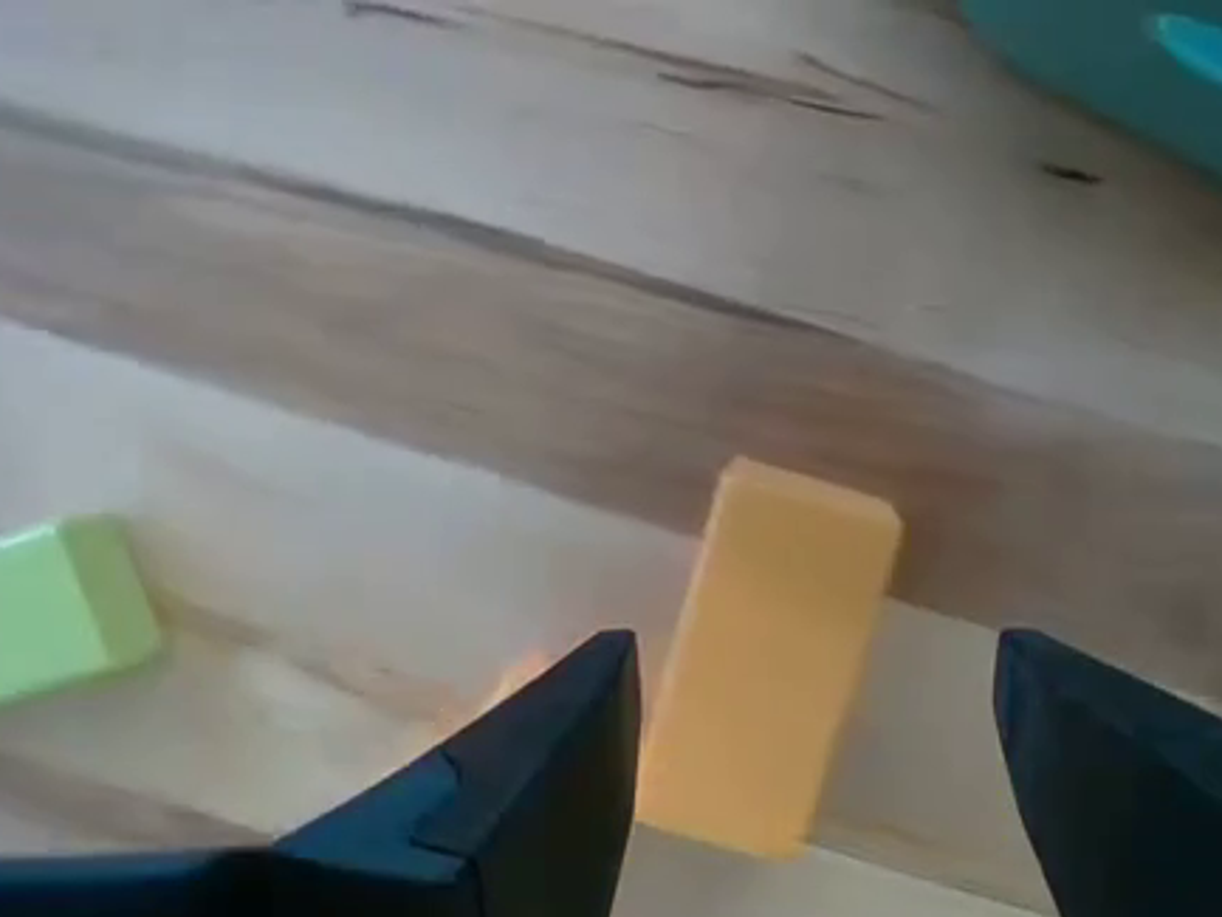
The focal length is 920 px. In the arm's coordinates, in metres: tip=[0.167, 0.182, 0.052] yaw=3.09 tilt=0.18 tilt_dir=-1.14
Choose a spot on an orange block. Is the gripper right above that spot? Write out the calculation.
Orange block: pixel (802, 537)
Where the gripper would land: (830, 578)
Error right in the picture ≈ -0.004 m
Error up in the picture ≈ 0.007 m
Picture right, in the arm's axes = (cos(yaw), sin(yaw)) = (cos(3.09), sin(3.09)) = (-0.999, 0.052)
Picture up, in the arm's axes = (-sin(yaw), cos(yaw)) = (-0.052, -0.999)
Move = error right × picture right + error up × picture up = -0.004 × (-0.999, 0.052) + 0.007 × (-0.052, -0.999) = (0.004, -0.007) m
New position = tip + move = (0.167, 0.182) + (0.004, -0.007) = (0.171, 0.175) m
Length of the move = √(0.004² + (-0.007)²) = 0.008 m
Lined up (within 0.02 m)? 0.008 < 0.02, so yes
